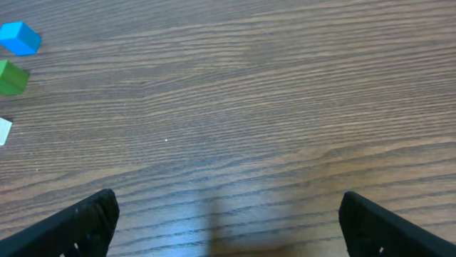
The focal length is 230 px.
(1) If the image were cropped to keep only x >= width / 2, would the green cube at x=13, y=76 be cut out?
Solution: yes
(2) If this image were spun half a turn, would the gripper appear left of the blue cube at x=19, y=38?
Solution: yes
